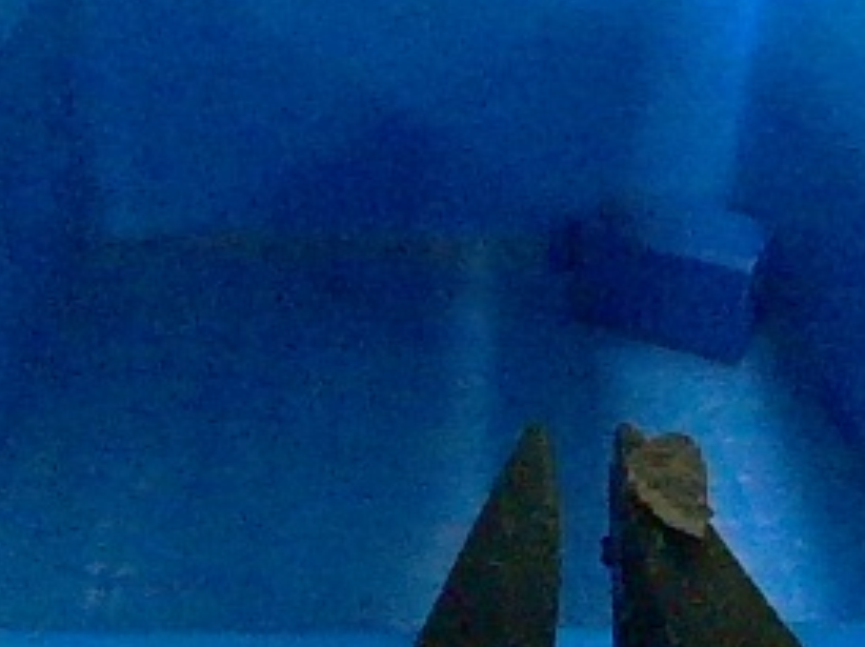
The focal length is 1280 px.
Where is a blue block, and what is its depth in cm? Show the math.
Pixel: (661, 269)
Opposite edges: (566, 246), (756, 293)
Span in pixels = √((756 - 566)² + (293 - 246)²) = 196 px
Physical span ≈ 7.8 cm
Distance from the camera = focal length × physical span / span in pixels = 1280 × 7.8 / 196 = 50.9 cm
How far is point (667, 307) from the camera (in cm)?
49.8
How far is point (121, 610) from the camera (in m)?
0.374
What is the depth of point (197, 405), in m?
0.463
